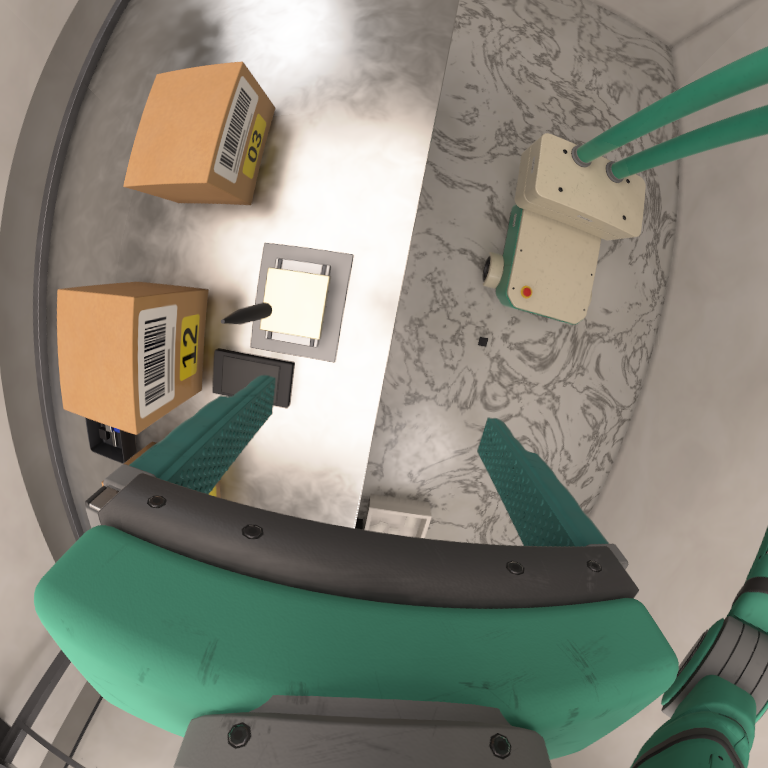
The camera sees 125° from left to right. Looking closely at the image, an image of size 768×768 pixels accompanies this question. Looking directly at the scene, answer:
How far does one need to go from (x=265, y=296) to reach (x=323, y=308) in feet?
0.328

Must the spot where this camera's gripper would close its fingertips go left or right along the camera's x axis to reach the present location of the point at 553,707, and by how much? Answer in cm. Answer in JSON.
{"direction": "right", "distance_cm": 3.0}

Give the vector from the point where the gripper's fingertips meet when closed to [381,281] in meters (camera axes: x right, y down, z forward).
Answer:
(-0.002, -0.192, 0.367)

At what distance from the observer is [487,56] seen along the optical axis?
106.2 centimetres

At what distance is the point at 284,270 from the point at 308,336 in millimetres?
115

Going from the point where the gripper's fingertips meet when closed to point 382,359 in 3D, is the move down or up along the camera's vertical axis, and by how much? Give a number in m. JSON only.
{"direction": "up", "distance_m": 0.062}

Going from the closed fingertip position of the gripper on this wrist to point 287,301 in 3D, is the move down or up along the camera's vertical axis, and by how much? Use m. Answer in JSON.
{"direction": "up", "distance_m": 0.153}

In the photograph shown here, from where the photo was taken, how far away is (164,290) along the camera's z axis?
47.1 cm

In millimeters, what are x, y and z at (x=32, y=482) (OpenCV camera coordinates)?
(-2093, 587, 1274)

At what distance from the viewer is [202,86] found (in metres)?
0.325

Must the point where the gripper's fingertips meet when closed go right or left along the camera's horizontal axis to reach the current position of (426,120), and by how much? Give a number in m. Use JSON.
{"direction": "right", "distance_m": 0.077}

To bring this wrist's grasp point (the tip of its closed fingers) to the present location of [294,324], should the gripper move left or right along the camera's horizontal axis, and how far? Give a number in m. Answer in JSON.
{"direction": "left", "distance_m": 0.143}

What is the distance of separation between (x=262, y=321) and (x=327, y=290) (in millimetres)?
121

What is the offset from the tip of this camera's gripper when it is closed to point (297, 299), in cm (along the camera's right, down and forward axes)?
(-13.6, -15.5, 33.3)

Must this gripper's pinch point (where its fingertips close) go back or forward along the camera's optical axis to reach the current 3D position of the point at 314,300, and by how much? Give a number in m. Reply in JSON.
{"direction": "forward", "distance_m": 0.334}

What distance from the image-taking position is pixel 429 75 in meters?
0.459

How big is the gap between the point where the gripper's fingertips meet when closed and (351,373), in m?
0.418

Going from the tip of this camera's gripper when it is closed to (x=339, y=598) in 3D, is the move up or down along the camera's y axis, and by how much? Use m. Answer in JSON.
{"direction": "down", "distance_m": 0.019}

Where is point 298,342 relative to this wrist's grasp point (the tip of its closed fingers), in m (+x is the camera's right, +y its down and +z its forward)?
(-0.142, -0.089, 0.371)

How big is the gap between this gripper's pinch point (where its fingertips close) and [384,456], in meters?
1.439
